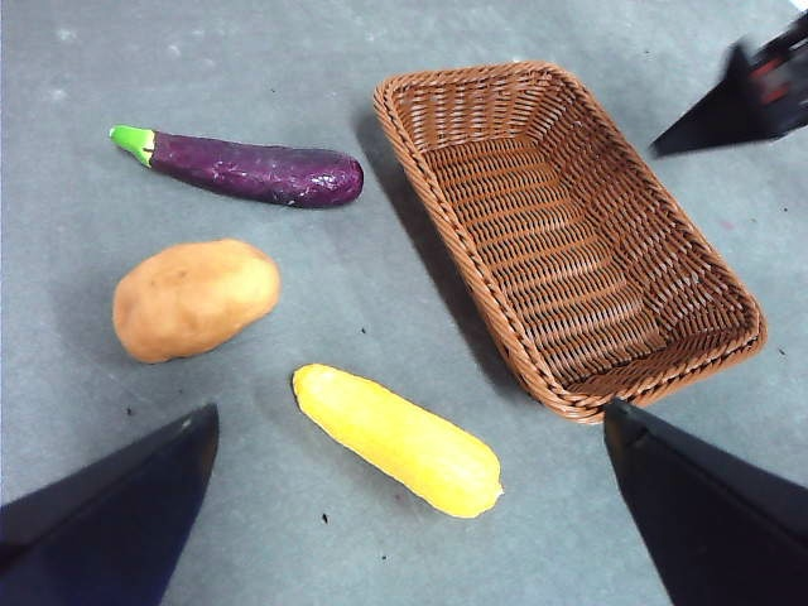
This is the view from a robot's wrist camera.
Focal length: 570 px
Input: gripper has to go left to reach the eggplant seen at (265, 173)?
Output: yes
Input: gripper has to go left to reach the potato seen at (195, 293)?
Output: yes
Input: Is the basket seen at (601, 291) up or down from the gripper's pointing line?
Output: down
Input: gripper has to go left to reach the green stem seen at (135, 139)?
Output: yes
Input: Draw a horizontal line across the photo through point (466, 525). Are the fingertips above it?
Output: yes
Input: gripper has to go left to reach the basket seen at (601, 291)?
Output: no
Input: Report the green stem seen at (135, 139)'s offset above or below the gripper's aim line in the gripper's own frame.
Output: up: 3.9 centimetres
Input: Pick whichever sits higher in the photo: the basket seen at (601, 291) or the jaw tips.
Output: the basket seen at (601, 291)
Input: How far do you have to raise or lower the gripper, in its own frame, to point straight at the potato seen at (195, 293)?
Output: down: 3.3 centimetres
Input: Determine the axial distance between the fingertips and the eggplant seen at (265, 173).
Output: 29.6 centimetres
